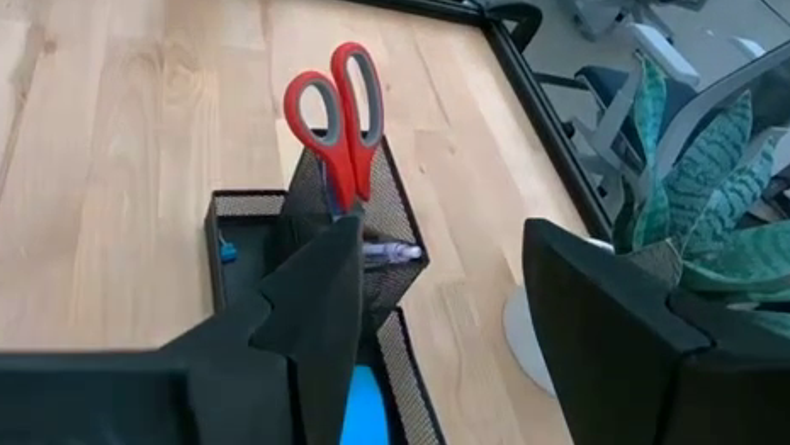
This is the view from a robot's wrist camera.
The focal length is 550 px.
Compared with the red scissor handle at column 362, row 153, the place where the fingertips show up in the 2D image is lower.
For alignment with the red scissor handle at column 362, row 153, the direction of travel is left.
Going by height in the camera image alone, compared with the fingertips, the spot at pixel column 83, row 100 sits higher.
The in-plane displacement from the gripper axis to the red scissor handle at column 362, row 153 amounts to 0.03 m to the left and 0.07 m down.
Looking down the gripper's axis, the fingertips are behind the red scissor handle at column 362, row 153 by 0.21 m.
